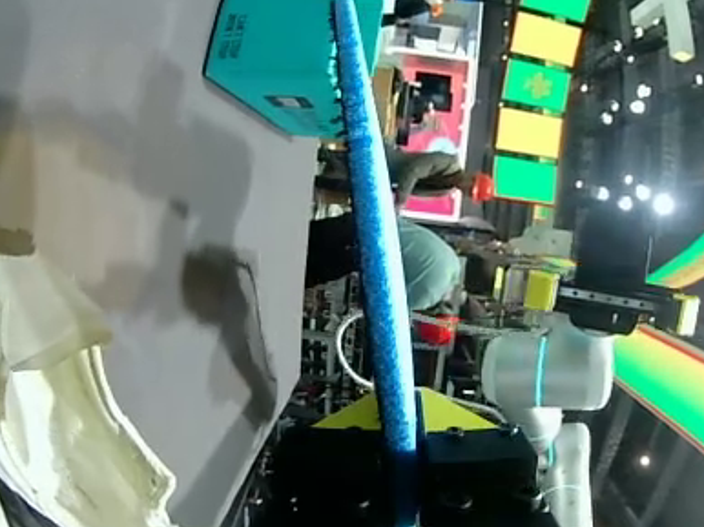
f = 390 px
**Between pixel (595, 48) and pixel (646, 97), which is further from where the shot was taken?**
pixel (595, 48)

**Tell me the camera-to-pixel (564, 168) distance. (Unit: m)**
6.24m

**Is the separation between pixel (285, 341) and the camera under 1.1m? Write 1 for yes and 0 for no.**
1

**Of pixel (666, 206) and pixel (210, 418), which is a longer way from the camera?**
pixel (666, 206)

